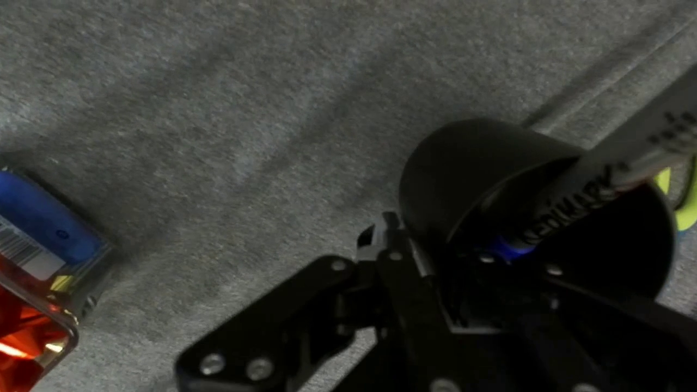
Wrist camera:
**Which of the two, the thick grey marker located at [582, 199] or the point at [303, 179], is further from the camera? Reply in plain English.**
The point at [303, 179].

**distance from camera to the point at [500, 19]? Reply in plain English.**
Depth: 214 millimetres.

**Locate the cup with one point.**
[462, 163]

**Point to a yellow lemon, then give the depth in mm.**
This photo doesn't show any yellow lemon.

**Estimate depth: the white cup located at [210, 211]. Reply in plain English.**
No white cup in view, so I can't say.

